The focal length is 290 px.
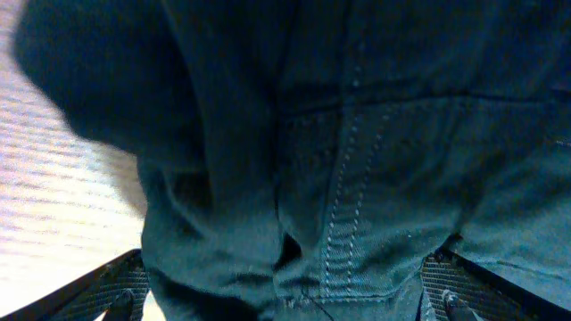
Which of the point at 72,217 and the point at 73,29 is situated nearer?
the point at 73,29

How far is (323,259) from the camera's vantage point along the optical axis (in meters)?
0.09

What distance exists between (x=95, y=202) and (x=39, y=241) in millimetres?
30

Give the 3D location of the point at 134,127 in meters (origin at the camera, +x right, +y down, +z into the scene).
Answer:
(-0.041, -0.009, 0.077)

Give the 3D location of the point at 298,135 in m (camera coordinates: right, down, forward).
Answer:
(0.003, -0.007, 0.079)

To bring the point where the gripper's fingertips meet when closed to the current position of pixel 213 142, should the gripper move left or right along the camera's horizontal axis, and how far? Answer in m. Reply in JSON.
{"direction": "left", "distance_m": 0.019}

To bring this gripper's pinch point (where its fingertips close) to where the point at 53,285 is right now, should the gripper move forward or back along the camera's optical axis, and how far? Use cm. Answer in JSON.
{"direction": "forward", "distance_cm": 2.1}

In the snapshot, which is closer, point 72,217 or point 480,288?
point 480,288

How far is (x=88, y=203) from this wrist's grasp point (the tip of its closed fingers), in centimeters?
6.9

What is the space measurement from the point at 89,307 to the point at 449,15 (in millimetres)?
112

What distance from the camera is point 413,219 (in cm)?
9.0

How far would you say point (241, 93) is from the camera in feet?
0.24

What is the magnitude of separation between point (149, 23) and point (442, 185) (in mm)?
94

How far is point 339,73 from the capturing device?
0.07 m

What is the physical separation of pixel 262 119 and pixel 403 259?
0.211 ft

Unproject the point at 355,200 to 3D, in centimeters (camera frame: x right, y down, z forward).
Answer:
(2.0, 1.1, 8.5)

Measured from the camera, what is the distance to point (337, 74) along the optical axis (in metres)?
0.07

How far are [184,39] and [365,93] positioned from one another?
0.05m

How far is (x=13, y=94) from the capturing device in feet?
0.25

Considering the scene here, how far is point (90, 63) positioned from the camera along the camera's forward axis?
71 mm

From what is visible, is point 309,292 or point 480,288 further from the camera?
point 309,292

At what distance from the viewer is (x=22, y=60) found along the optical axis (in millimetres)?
70

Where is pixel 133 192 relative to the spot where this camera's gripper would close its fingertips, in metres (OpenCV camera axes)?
(-0.050, -0.024, 0.000)

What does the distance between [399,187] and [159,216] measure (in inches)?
2.88

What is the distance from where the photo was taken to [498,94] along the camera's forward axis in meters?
0.08
